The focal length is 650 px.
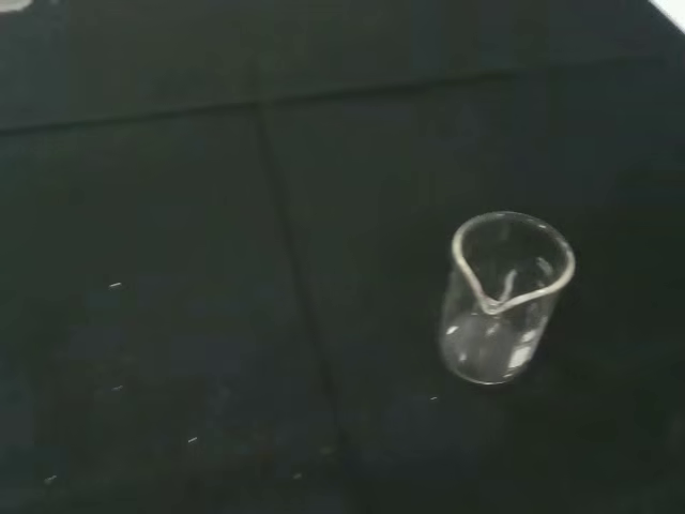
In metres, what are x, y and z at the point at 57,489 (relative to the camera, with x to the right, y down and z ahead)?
(-0.166, 0.134, 0.380)

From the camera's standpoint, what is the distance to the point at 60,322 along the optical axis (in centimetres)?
45.8

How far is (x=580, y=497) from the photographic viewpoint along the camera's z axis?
1.275 ft

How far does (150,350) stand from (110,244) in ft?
0.351

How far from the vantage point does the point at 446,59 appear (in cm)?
69.5

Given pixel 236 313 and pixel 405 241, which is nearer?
pixel 236 313

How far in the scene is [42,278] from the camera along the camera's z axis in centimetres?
48.2

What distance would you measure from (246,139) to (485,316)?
0.303 m

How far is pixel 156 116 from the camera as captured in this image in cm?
61.3

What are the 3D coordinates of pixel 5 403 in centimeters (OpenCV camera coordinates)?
(-21.4, 9.2, 41.5)

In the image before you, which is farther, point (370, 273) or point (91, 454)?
point (370, 273)

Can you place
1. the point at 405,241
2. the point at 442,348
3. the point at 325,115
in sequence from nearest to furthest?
the point at 442,348 < the point at 405,241 < the point at 325,115

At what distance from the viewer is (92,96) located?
2.062 feet

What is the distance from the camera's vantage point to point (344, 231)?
0.525 meters

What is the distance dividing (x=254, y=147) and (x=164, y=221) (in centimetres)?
11.4

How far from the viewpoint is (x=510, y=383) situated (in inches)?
17.22

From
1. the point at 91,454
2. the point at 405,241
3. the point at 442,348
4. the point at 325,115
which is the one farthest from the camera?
the point at 325,115

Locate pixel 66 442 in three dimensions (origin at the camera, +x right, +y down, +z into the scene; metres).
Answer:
(-0.169, 0.112, 0.399)

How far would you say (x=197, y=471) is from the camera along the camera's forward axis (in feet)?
1.280

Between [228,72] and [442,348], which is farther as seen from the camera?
[228,72]

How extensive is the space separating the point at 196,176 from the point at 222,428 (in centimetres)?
24.0

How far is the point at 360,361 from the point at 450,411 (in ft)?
0.223

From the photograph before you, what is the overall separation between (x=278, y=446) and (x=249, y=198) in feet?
0.729
